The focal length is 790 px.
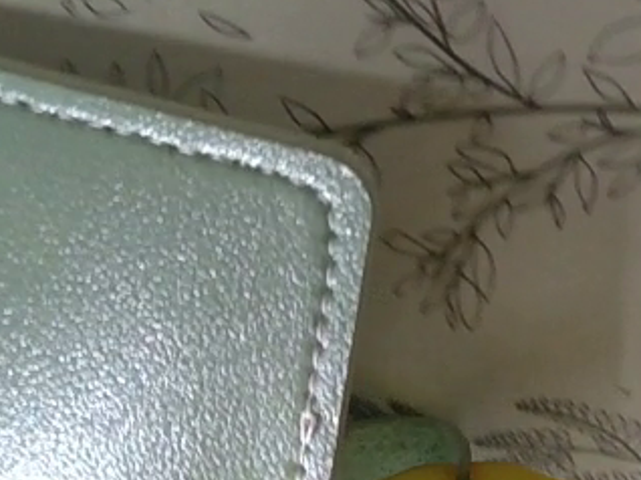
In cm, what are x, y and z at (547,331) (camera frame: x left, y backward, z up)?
(-2.8, -9.4, -1.1)

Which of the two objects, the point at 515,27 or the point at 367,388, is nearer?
the point at 515,27

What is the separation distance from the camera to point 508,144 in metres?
0.087

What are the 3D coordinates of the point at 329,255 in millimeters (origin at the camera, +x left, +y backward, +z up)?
(-1, -87, -2)

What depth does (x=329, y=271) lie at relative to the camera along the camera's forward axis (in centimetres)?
8.7

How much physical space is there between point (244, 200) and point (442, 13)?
0.097ft

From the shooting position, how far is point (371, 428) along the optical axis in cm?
10.2

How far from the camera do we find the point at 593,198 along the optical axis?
0.286 ft

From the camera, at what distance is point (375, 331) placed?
100mm

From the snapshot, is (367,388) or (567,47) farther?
(367,388)

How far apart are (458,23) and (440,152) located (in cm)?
1.5

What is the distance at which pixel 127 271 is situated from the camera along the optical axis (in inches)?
3.69

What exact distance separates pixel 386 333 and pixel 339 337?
1.2 centimetres

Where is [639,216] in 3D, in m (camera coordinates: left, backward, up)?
(-0.037, -0.087, 0.003)

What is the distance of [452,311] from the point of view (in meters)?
0.096

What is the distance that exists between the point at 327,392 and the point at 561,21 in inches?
1.93

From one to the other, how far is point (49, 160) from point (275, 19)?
2.9cm

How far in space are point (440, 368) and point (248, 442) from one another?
2.5 cm

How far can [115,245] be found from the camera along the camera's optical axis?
0.093 meters

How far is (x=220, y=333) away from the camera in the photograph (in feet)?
0.305
